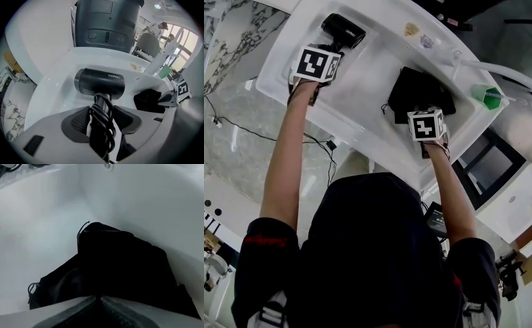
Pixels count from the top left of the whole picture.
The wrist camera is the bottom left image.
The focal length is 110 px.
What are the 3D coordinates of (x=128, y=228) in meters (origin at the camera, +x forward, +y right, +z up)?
(0.188, 0.047, 0.030)

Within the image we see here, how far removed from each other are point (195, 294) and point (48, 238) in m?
0.282

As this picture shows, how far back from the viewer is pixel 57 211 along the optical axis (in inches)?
9.61

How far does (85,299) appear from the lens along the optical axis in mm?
99

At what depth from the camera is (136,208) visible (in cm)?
15.2

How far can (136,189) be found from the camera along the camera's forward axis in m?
0.132

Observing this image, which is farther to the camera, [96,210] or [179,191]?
[96,210]

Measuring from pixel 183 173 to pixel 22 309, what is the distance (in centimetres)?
31.4

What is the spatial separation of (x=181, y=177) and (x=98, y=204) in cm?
16.7

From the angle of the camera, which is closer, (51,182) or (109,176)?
(109,176)

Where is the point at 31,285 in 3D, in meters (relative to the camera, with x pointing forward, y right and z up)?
(0.185, -0.136, -0.078)

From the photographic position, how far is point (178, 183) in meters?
0.085

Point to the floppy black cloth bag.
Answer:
[120,264]

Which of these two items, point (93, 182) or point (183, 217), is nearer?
point (183, 217)

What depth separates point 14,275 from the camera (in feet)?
0.619

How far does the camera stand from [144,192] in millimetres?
127

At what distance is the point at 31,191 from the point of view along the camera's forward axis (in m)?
0.193

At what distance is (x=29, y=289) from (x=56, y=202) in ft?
0.644
